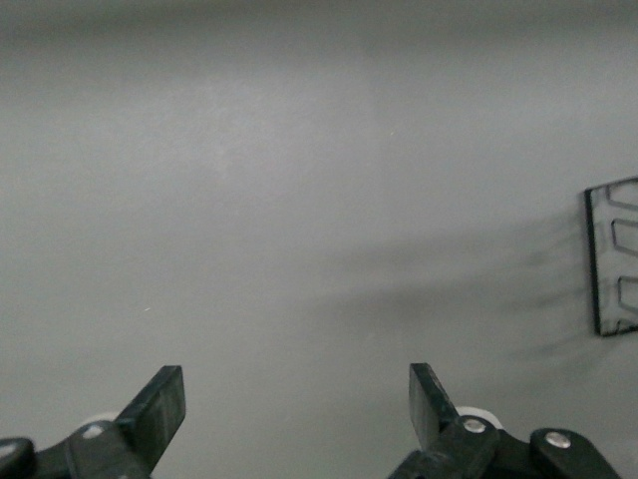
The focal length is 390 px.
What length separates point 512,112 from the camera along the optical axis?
520 millimetres

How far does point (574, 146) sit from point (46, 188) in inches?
28.83

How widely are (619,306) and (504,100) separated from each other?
13.93 inches

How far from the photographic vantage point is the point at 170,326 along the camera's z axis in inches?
22.35

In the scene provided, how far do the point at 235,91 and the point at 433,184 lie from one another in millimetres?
295

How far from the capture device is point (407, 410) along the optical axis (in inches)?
23.57

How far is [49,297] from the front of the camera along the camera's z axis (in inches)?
21.92

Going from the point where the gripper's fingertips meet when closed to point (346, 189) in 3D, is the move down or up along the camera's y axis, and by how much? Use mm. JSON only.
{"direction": "up", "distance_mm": 138}

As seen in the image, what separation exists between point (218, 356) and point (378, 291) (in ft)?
0.843

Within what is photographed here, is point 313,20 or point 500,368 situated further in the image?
point 500,368

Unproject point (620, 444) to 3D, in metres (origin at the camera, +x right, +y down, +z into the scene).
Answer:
(0.477, 0.321, 0.615)

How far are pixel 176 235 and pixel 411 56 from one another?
40.0 cm

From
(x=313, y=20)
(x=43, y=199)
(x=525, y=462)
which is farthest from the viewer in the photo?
(x=43, y=199)

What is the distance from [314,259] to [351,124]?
19.3 cm

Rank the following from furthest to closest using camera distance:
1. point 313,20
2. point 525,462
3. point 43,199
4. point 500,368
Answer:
1. point 500,368
2. point 43,199
3. point 313,20
4. point 525,462

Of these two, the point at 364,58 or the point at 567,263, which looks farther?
the point at 567,263

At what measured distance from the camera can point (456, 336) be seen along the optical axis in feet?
1.895

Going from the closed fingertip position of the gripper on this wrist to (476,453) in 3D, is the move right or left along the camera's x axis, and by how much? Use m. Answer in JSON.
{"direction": "right", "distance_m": 0.048}

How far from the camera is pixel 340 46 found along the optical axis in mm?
502

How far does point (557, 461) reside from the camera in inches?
3.49

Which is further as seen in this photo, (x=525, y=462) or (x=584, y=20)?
(x=584, y=20)

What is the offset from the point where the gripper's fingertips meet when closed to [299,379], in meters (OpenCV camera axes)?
(-0.024, 0.144, 0.422)

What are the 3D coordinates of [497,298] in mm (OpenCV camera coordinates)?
(260, 81, 568)

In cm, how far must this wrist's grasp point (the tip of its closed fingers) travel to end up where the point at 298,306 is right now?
40.3

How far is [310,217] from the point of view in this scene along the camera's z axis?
541mm

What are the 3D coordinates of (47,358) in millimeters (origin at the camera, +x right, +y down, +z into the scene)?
(-412, 172, 574)

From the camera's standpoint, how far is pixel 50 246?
0.543 metres
